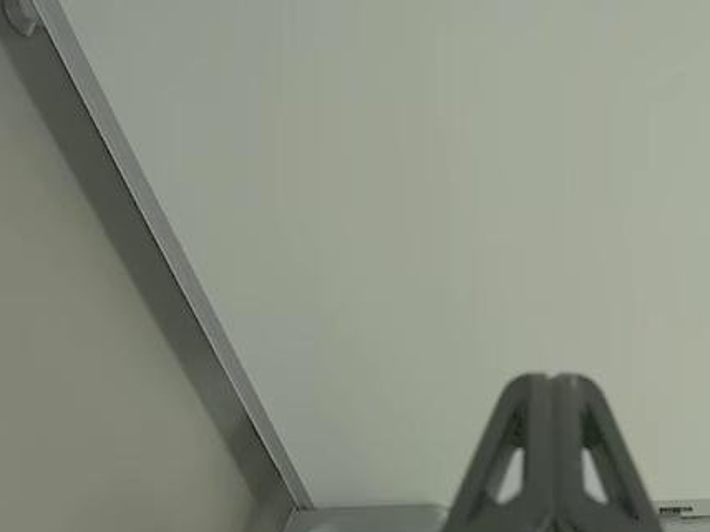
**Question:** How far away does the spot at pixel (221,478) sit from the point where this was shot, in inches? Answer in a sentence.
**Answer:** The depth at the spot at pixel (221,478) is 38.8 inches.

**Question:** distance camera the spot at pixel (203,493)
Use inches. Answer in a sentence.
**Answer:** The camera sees the spot at pixel (203,493) at a depth of 37.4 inches.

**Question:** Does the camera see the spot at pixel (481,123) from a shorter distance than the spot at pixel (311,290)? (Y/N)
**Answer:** Y

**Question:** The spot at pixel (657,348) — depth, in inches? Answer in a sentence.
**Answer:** Measured from the camera, the spot at pixel (657,348) is 28.2 inches away.

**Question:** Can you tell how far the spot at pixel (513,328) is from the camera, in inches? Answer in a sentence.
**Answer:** Measured from the camera, the spot at pixel (513,328) is 29.5 inches away.

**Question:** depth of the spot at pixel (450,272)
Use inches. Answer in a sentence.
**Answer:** The spot at pixel (450,272) appears at a camera distance of 29.0 inches.

